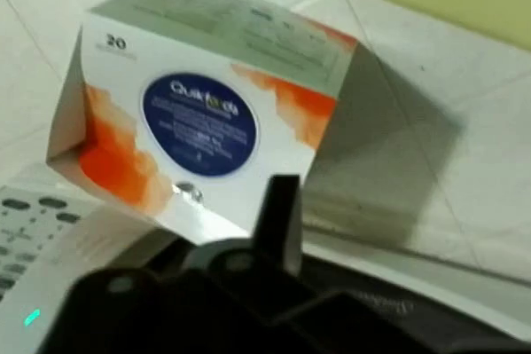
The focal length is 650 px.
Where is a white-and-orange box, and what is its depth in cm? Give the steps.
Pixel: (198, 102)
Edges: (72, 57), (314, 155)
Apparent size = √((314 − 72)² + (155 − 57)²) = 261 px
Real size ≈ 13.2 cm
Depth = focal length × real size ÷ apparent size = 650 × 13.2 ÷ 261 = 32.9 cm
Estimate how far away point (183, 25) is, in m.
0.335
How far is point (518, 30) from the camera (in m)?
0.422
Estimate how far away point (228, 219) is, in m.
0.359
